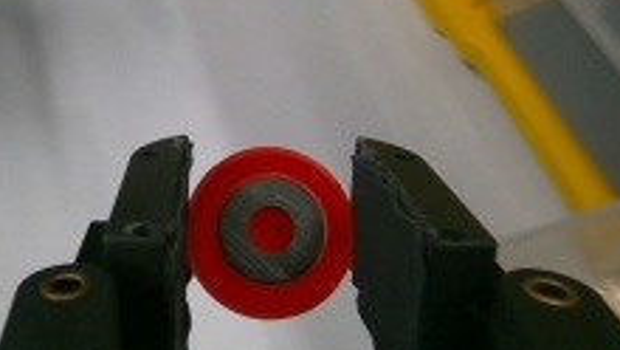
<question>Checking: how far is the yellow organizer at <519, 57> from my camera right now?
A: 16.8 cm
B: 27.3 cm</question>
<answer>B: 27.3 cm</answer>
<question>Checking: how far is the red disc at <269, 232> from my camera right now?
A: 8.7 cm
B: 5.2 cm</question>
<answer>A: 8.7 cm</answer>
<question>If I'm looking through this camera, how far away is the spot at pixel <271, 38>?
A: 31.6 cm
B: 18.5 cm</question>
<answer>A: 31.6 cm</answer>
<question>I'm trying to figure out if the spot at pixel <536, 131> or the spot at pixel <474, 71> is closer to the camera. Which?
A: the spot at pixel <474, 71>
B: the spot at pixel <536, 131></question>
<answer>B: the spot at pixel <536, 131></answer>
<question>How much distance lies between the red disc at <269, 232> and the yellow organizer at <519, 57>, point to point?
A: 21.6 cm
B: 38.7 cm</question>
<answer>A: 21.6 cm</answer>
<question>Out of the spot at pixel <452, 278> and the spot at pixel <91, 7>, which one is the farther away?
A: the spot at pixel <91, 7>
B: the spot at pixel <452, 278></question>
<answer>A: the spot at pixel <91, 7></answer>
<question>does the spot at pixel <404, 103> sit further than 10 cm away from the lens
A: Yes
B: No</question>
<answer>A: Yes</answer>
